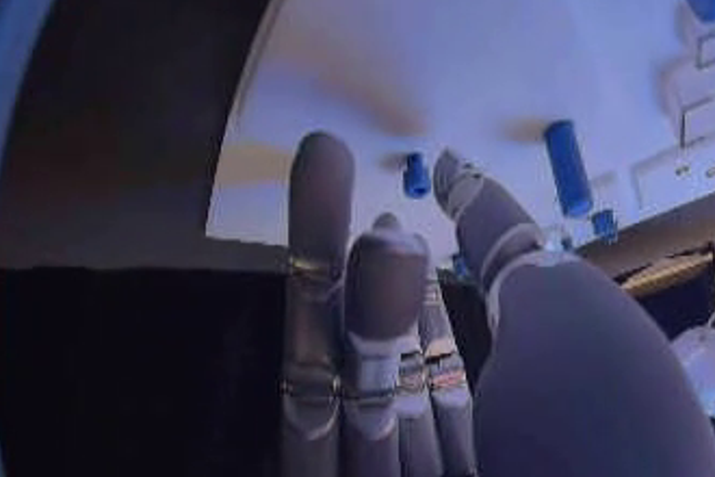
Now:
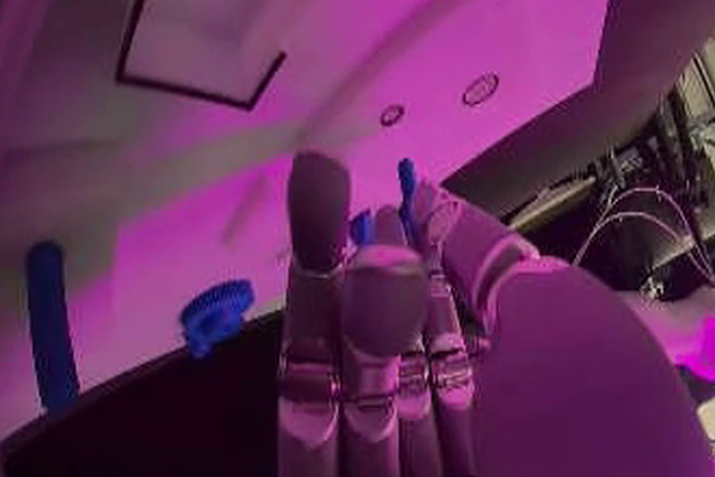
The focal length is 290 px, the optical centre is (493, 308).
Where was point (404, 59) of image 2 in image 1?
[703, 144]
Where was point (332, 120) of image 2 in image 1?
[661, 158]
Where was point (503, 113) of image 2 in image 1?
[708, 183]
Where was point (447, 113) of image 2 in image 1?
[692, 175]
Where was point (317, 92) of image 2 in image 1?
[670, 143]
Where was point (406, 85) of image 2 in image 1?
[694, 155]
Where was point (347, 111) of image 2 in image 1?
[668, 157]
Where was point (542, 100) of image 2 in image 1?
out of view
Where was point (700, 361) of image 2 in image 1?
out of view
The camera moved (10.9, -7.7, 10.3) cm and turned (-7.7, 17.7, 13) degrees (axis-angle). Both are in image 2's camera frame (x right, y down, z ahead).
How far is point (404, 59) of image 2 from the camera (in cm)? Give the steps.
Match in image 1: (703, 144)
Lens distortion: too large to triangulate
Depth by eye ≈ 9.3 cm
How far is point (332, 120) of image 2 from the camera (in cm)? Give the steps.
Match in image 1: (661, 158)
Lens distortion: too large to triangulate
Depth by eye ≈ 10.1 cm
